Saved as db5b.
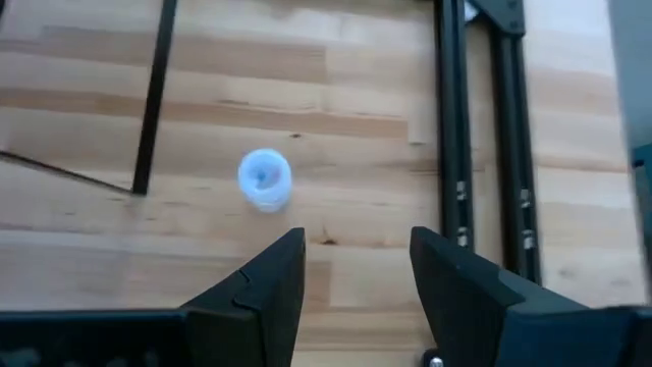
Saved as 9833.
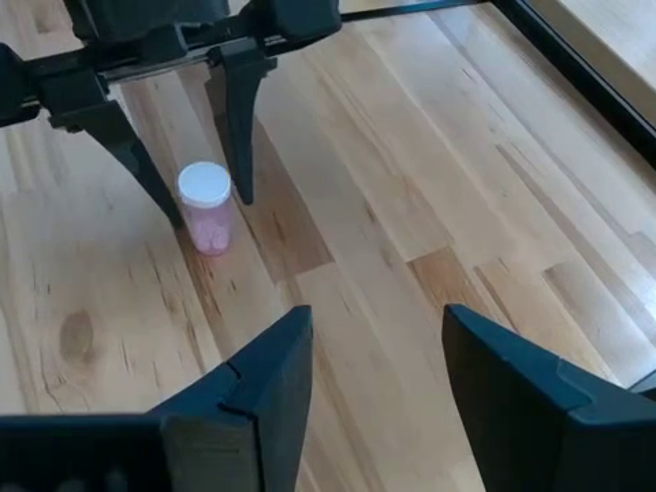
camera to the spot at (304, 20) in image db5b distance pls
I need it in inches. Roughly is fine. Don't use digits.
twelve inches
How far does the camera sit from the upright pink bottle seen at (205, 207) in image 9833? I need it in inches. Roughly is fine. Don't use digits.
nine inches
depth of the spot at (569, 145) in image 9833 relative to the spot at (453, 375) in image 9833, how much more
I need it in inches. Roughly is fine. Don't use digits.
twelve inches
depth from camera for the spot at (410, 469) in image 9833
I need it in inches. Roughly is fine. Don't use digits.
nine inches
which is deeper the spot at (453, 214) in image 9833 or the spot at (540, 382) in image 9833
the spot at (453, 214) in image 9833
